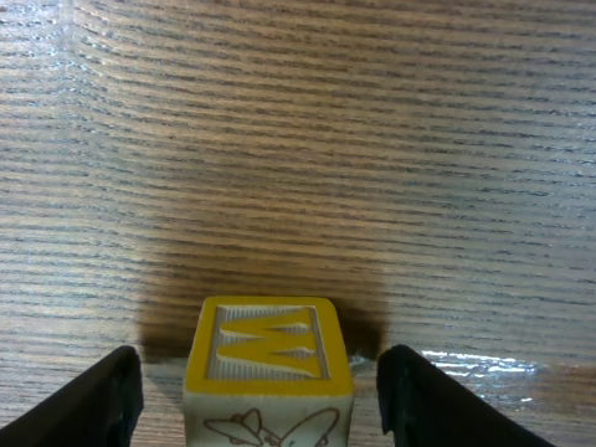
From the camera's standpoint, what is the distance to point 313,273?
0.092 metres

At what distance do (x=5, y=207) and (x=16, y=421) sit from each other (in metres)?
0.046

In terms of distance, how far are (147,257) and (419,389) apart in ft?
0.205

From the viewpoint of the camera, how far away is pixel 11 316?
9.1cm

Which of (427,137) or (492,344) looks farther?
(492,344)

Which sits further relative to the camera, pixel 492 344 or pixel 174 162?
pixel 492 344

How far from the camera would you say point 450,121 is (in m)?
0.081

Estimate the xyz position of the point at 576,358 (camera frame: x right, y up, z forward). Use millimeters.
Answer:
(71, -34, 108)

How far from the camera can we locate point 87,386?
0.224ft

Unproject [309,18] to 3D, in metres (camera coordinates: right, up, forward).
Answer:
(0.002, 0.037, 0.072)

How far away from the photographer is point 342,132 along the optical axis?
80 millimetres

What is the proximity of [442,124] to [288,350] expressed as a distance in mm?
53

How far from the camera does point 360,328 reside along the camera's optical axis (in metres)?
0.099

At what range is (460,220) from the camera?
0.090m

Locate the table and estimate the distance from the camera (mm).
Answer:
(365, 149), 82 mm

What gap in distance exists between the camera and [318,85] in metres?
0.076

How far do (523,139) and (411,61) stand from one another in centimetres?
2.8
